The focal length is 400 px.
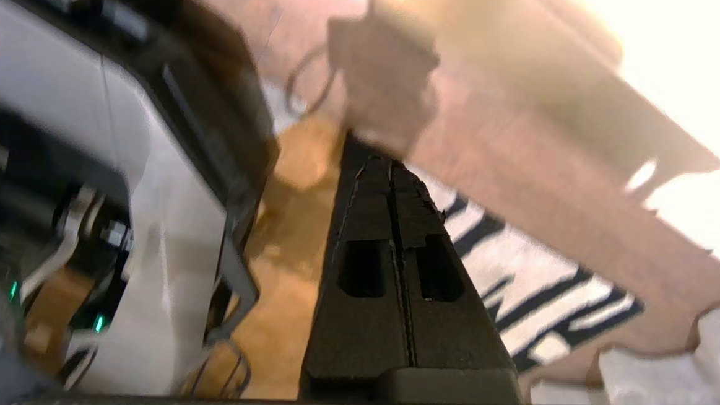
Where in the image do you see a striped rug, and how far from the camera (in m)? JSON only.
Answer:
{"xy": [545, 293], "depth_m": 0.699}

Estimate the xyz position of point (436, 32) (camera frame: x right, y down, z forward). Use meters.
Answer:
(0.090, -0.201, 0.471)

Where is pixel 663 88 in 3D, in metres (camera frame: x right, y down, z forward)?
(0.362, -0.136, 0.480)

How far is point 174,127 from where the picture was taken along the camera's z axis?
0.301 meters

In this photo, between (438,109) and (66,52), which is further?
(438,109)

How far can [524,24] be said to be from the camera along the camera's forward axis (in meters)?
0.454

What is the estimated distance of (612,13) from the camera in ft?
1.439

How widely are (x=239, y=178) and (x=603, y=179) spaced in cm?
49.2

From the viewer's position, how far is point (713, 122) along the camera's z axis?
0.500m

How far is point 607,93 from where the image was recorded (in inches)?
19.34

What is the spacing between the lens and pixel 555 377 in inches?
31.78

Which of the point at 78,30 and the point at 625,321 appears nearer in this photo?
the point at 78,30

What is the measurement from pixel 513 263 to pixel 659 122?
0.943ft

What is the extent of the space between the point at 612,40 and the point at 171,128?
0.474 m

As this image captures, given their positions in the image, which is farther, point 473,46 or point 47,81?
point 473,46

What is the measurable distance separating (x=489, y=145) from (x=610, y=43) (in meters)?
0.177

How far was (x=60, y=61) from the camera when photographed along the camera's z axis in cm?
27.4

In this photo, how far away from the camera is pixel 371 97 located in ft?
1.742
